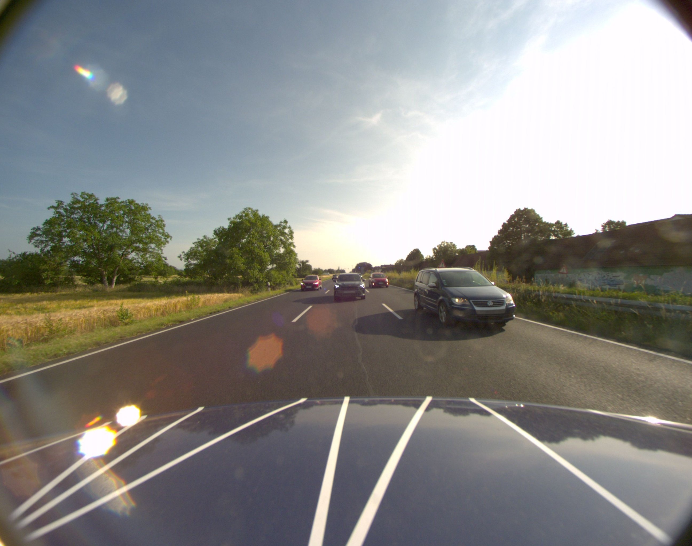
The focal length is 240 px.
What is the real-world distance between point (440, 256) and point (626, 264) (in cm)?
4203

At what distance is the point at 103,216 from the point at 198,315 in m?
24.7

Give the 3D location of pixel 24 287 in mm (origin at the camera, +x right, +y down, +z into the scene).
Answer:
(-33411, 1220, 25116)

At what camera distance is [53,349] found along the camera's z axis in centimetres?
614

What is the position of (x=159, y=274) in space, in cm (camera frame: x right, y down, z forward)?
(-2476, -8, 3205)

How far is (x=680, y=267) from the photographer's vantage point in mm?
18999

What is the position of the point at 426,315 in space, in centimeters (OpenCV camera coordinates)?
(277, 141, 853)

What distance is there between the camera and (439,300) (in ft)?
26.7

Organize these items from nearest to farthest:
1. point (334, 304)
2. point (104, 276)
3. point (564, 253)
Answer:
1. point (334, 304)
2. point (564, 253)
3. point (104, 276)

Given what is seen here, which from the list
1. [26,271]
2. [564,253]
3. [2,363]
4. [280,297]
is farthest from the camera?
[564,253]

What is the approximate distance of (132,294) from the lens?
22.0m

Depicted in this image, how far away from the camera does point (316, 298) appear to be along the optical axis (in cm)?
1690

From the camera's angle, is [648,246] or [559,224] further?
[559,224]

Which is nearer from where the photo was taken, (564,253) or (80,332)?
(80,332)

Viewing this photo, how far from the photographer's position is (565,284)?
96.1 ft

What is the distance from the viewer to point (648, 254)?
21489mm

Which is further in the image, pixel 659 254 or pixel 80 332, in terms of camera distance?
pixel 659 254

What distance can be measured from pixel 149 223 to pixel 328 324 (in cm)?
3036

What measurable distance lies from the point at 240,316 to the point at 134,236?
26.2 meters

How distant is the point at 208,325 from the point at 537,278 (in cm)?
4002

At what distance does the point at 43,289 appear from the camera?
2450 centimetres

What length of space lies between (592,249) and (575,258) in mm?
1742

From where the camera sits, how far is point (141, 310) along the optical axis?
35.7 feet
